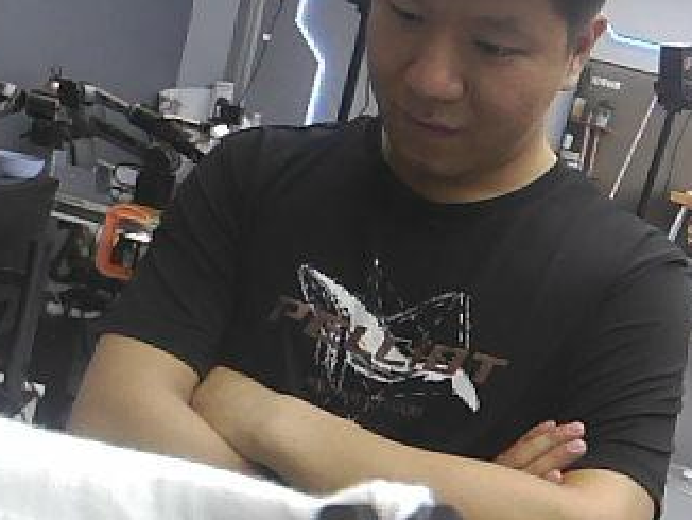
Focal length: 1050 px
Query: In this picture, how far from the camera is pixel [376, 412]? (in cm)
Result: 91.1 centimetres, roughly.
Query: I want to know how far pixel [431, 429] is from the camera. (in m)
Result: It's about 0.901 metres away.
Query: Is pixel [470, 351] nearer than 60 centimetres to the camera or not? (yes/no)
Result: No.
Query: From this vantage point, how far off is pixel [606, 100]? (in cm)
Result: The camera is 400.7 centimetres from pixel [606, 100].
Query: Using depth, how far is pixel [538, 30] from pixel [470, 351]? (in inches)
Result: Somewhere around 11.3 inches.
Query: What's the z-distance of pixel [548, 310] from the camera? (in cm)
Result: The depth is 88.1 centimetres.
